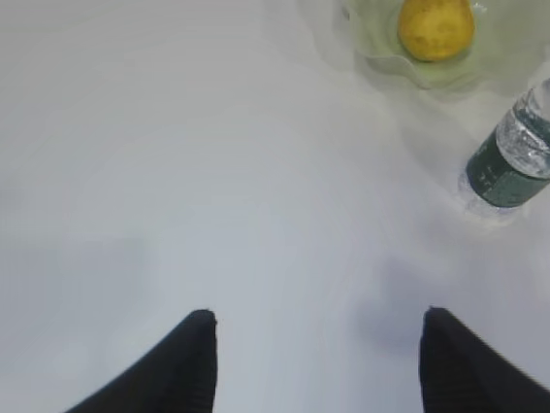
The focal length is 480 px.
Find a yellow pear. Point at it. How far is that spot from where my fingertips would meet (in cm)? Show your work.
Where the fingertips would meet: pixel (319, 343), depth ≈ 12.0 cm
Yellow pear: pixel (436, 28), depth ≈ 42.4 cm
Forward = object depth - fingertip depth = 42.4 - 12.0 = 30.4 cm
Right of the fingertips ≈ 10.9 cm
Down from the fingertips ≈ -19.8 cm
Distance = √(forward² + right² + down²) = √(30.4² + 10.9² + (-19.8)²) = 37.9 cm
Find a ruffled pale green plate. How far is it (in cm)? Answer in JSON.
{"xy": [516, 29], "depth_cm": 47.3}
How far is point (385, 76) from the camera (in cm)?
45.8
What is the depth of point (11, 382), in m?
0.328
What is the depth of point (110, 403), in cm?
7.8
